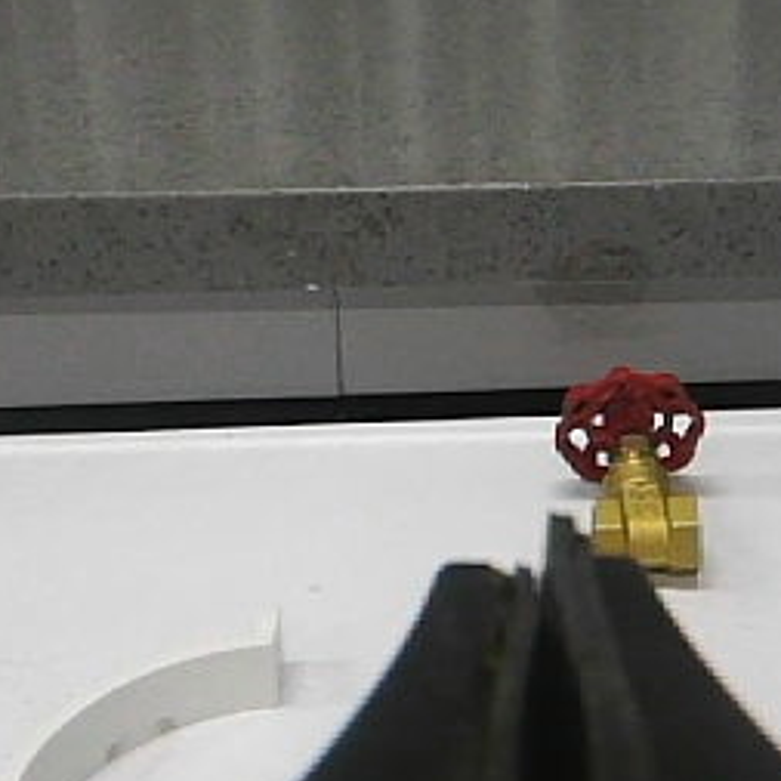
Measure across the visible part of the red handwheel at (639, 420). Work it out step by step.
Real span ≈ 4.9 cm
Opposite edges: (558, 430), (698, 413)
Span in the image = √((698 - 558)² + (430 - 413)²) = 141 px
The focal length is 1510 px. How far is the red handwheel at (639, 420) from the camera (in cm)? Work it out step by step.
Distance = focal length × real span / span in the image = 1510 × 4.9 / 141 = 52.5 cm
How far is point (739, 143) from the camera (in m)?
0.592
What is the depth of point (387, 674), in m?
0.101
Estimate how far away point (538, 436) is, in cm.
57.9
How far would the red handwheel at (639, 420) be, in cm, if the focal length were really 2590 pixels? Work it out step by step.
Distance = focal length × real span / span in the image = 2590 × 4.9 / 141 = 90.0 cm
